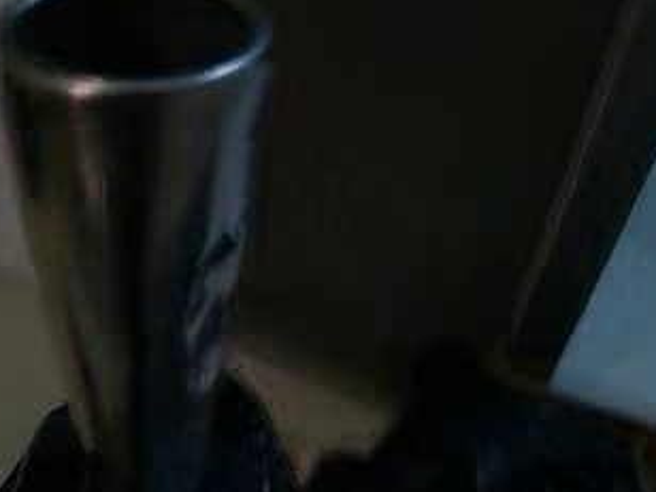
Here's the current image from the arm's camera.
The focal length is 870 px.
Question: Note to self: check how much farther point (373, 329) is from the camera than point (559, 224). Answer in centimetres. Digits only.
Answer: 16.8

Question: How much distance lies between point (642, 52) and point (482, 290), point to point in centimetres? Digits only.
Answer: 26.9

Question: How much distance separates the camera from point (642, 52) in centimetres? Digits only.
Answer: 59.6

Question: Point (544, 124) or point (148, 469): which one is nearer the camera?
Answer: point (148, 469)

Question: Tell me the distance from the viewpoint to point (482, 290). Answer in centimetres. Digits only.
Answer: 79.5

Question: Along the viewing direction, how far away is point (41, 458) in centimetres? Digits only.
Answer: 7.7

Question: Based on this photo, what's the distance between point (544, 124) and point (148, 469) in centimetres? Digits only.
Answer: 63.2

Question: Give an estimate of the distance between point (41, 458) and point (373, 329). Answer in centimetres. Digits only.
Answer: 81.0

